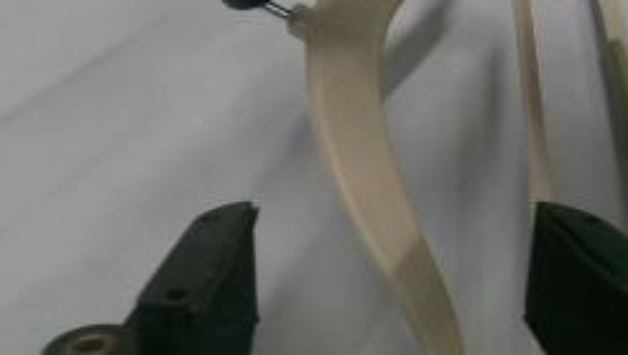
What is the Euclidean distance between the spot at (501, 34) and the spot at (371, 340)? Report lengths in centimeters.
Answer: About 13.2 centimeters.
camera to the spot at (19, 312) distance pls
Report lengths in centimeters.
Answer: It's 12.0 centimeters away.
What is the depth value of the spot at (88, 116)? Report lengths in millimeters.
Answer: About 152 millimeters from the camera.
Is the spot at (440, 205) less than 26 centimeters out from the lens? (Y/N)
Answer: Y
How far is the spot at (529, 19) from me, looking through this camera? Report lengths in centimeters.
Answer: I'd estimate 21.4 centimeters.
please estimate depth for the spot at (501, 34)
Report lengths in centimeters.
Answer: Its depth is about 20.6 centimeters.
